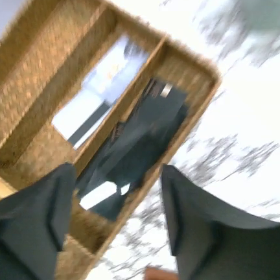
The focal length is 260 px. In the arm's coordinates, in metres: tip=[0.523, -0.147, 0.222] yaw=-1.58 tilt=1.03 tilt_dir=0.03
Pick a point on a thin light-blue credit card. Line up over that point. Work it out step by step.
Thin light-blue credit card: at (97, 90)
Spot straight below the gripper: (134, 175)
Error right in the image ~ -0.048 m
Error up in the image ~ 0.115 m
Image right, in the arm's axes = (cos(yaw), sin(yaw)) = (cos(-1.58), sin(-1.58)) = (-0.009, -1.000)
Image up, in the arm's axes = (-sin(yaw), cos(yaw)) = (1.000, -0.009)
Move = error right * image right + error up * image up = -0.048 * (-0.009, -1.000) + 0.115 * (1.000, -0.009) = (0.115, 0.047) m
New position = tip + move = (0.523, -0.147) + (0.115, 0.047) = (0.638, -0.100) m
Distance to move = sqrt(0.115**2 + 0.047**2) = 0.124 m
Lined up before the move (within 0.02 m)? 0.124 >= 0.02, so no
